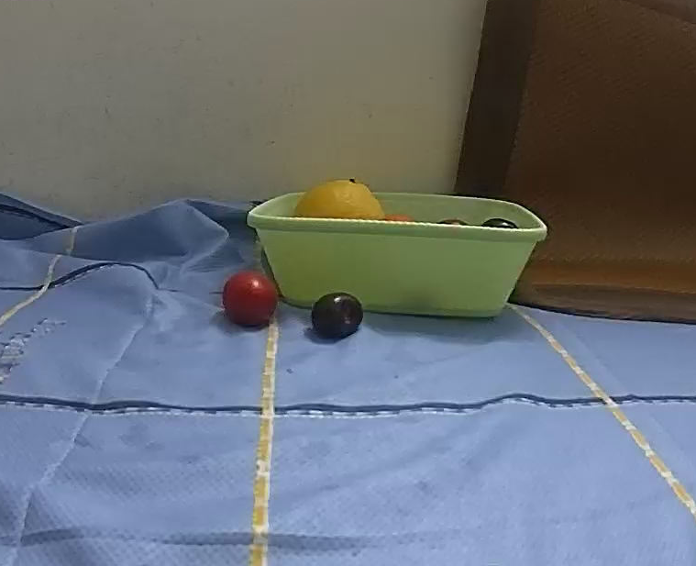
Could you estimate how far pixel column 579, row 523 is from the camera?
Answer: ~207 mm.
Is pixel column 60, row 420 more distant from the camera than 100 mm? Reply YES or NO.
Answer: YES.
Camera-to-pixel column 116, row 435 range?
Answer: ~240 mm.
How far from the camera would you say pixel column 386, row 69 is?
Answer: ~510 mm.
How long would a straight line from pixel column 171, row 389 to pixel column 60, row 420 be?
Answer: ~51 mm.
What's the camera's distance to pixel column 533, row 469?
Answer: ~236 mm.
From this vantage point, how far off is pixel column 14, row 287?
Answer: ~408 mm.
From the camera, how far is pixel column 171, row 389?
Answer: ~278 mm.
